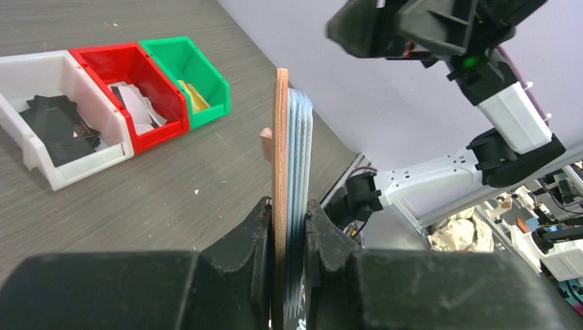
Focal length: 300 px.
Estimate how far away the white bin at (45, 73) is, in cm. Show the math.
True span ≈ 18.5 cm
Opposite edges: (20, 55), (94, 172)
Apparent span = √((94 − 20)² + (172 − 55)²) = 138 px
Depth = focal length × true span / apparent span = 300 × 18.5 / 138 = 40.2 cm
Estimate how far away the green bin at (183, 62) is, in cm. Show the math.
True span ≈ 18.5 cm
Opposite edges: (169, 38), (216, 119)
Apparent span = √((216 − 169)² + (119 − 38)²) = 94 px
Depth = focal length × true span / apparent span = 300 × 18.5 / 94 = 59.0 cm
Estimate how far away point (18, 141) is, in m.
0.383
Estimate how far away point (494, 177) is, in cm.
52.4
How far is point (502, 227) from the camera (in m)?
1.333
